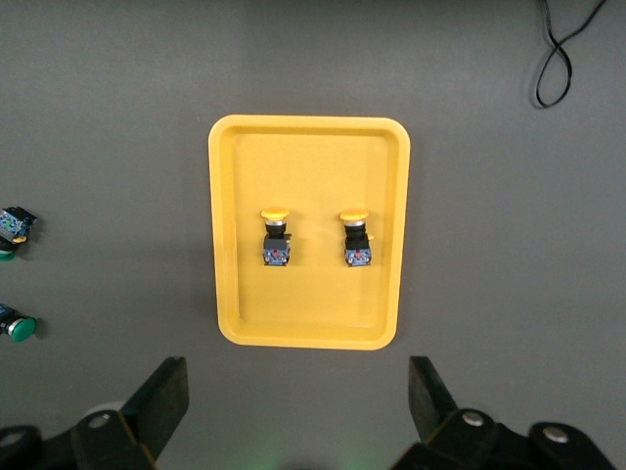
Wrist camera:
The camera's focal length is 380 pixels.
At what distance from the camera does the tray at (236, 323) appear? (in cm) About 58.3 cm.
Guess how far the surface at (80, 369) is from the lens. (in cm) About 64.0 cm.
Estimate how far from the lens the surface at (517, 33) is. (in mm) About 475 mm.
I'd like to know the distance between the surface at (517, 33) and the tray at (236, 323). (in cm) About 55.5 cm.
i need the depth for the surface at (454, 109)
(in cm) About 50.1 cm.
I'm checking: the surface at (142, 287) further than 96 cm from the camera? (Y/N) N.
